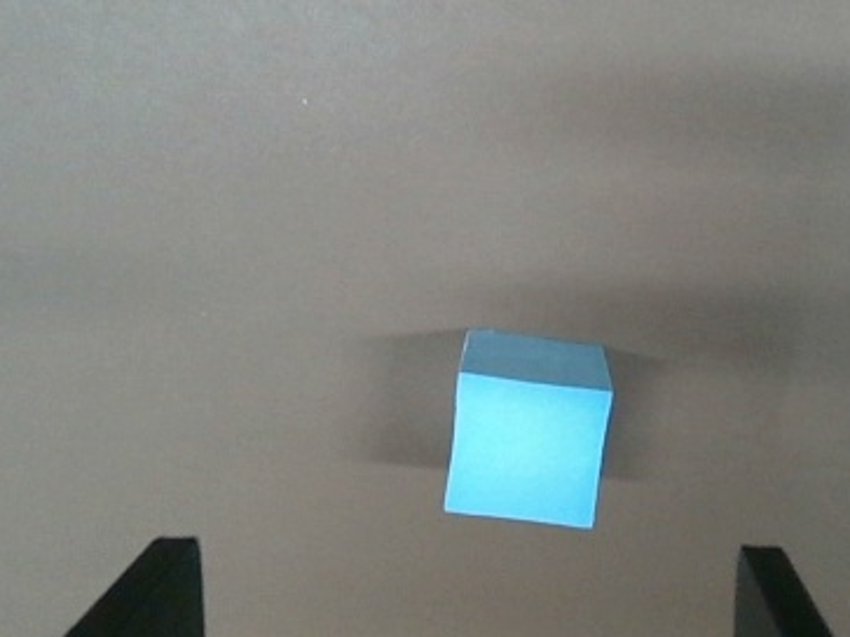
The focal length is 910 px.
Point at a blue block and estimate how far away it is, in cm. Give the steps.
Position in the image: (532, 394)
Edge pixels: (519, 518), (540, 338)
Span in the image = sqrt((540 - 519)^2 + (518 - 338)^2) = 181 px
True span: about 7.7 cm
Depth = focal length * true span / span in the image = 910 * 7.7 / 181 = 38.7 cm
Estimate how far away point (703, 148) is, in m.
0.391
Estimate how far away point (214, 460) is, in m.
0.422
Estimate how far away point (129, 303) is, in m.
0.405
